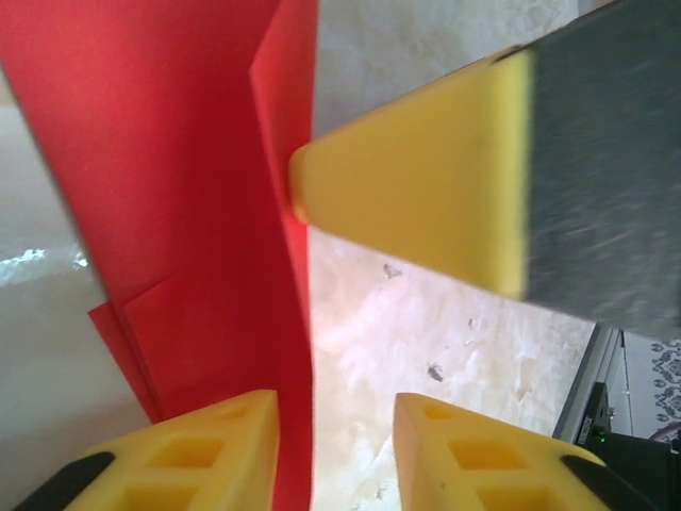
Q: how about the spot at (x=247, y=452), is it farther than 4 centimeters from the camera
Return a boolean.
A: true
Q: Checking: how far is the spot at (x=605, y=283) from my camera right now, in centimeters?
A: about 5.5 centimeters
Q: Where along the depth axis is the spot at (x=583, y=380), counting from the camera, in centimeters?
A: about 42.9 centimeters
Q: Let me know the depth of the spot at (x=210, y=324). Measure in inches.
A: about 3.9 inches
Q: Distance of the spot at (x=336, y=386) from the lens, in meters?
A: about 0.139 meters
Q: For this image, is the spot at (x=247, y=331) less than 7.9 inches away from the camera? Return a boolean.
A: true
